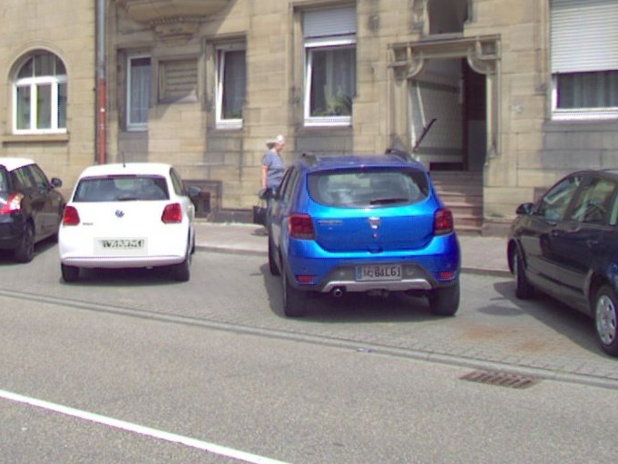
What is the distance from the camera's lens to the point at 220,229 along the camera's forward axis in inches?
662

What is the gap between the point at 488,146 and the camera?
17.6m

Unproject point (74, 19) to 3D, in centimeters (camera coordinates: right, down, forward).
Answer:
(-501, -443, 1876)

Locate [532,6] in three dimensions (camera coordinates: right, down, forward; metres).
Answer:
(3.23, -3.27, 14.09)

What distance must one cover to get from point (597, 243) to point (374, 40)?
7852mm

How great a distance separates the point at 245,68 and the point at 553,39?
5.83 meters

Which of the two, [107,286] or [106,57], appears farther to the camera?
[106,57]

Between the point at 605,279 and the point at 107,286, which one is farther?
the point at 107,286

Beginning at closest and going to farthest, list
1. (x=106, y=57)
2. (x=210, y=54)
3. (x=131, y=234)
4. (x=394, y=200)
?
(x=394, y=200) < (x=131, y=234) < (x=210, y=54) < (x=106, y=57)

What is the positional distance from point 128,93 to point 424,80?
616 centimetres

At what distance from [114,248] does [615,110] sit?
7561 millimetres

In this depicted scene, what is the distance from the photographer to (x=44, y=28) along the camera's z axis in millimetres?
19244

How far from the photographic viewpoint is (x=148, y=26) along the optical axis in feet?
58.1

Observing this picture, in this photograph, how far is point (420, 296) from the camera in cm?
956

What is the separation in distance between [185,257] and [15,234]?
304 cm

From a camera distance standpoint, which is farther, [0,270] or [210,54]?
[210,54]

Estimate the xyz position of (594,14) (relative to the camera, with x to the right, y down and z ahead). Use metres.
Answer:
(4.03, -3.07, 13.91)

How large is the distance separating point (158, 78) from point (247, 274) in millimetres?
6933

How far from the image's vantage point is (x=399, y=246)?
891 cm

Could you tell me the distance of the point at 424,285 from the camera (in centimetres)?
897

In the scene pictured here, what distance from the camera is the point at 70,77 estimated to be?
62.1 feet

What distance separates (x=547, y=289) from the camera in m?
9.82

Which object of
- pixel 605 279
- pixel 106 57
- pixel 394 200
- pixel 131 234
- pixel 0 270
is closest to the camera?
pixel 605 279
